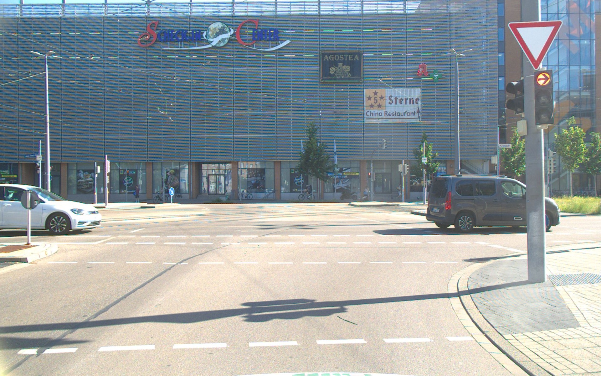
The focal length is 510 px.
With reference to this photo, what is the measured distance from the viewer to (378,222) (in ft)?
64.9

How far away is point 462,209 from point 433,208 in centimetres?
91

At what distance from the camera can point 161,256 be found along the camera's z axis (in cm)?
1068

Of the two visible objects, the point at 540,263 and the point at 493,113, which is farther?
the point at 493,113

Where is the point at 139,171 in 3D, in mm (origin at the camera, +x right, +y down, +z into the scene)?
(-20946, -1625, 63646)

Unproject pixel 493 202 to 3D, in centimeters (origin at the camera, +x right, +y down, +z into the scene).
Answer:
(613, 54, 1649)

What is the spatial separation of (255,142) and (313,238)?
49277 millimetres

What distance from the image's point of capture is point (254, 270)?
909 cm

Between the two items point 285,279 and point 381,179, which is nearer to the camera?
point 285,279

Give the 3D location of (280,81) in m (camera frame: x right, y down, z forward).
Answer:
(-3.04, -12.19, 62.58)

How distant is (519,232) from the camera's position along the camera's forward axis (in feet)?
53.5

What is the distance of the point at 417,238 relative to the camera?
47.6ft

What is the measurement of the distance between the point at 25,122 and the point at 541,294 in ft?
224

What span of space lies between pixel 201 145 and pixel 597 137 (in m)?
46.0

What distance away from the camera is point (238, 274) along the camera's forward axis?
866 centimetres

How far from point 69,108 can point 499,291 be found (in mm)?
65494

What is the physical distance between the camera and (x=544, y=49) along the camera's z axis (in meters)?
8.01

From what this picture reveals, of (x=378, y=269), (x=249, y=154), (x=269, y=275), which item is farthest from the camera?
(x=249, y=154)

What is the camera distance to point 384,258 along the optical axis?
10.7m

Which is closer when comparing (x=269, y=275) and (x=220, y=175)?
(x=269, y=275)

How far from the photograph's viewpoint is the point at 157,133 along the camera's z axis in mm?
62871

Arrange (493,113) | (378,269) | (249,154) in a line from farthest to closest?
(493,113) > (249,154) > (378,269)

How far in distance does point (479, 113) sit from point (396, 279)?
5816cm
